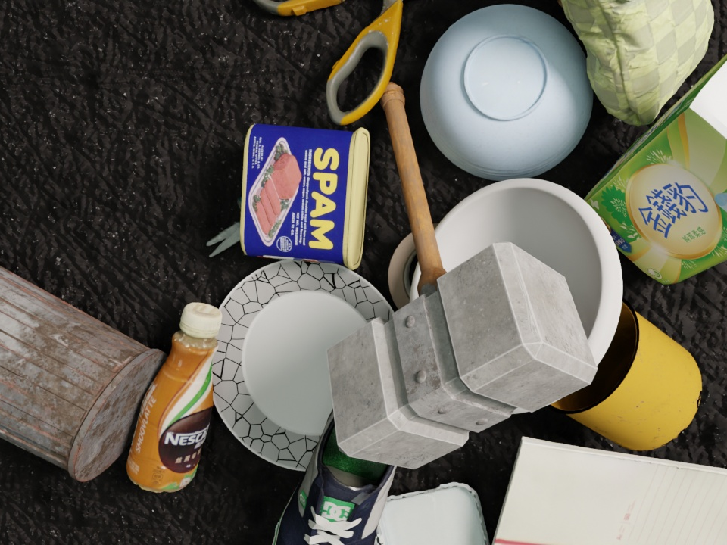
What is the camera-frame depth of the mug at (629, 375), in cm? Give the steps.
Edges: (672, 338), (603, 436)
Actual span parallel to the image plane ≈ 9.6 cm
Span in the image = √((672 - 603)² + (436 - 338)²) = 120 px
Focal length ≈ 690 px
Depth = focal length × actual span / span in the image = 690 × 9.6 / 120 = 55.2 cm
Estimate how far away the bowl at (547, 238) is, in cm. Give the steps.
Edges: (441, 220), (616, 331)
Actual span parallel to the image plane ≈ 15.9 cm
Span in the image = √((616 - 441)² + (331 - 220)²) = 207 px
Depth = focal length × actual span / span in the image = 690 × 15.9 / 207 = 53.0 cm
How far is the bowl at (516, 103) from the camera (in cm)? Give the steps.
Edges: (502, 4), (502, 180)
Actual span parallel to the image plane ≈ 14.5 cm
Span in the image = 180 - 4 = 176 px
Depth = focal length × actual span / span in the image = 690 × 14.5 / 176 = 56.8 cm
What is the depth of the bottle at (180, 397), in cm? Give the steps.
Edges: (204, 303), (155, 492)
Actual span parallel to the image plane ≈ 17.1 cm
Span in the image = √((204 - 155)² + (492 - 303)²) = 195 px
Depth = focal length × actual span / span in the image = 690 × 17.1 / 195 = 60.5 cm
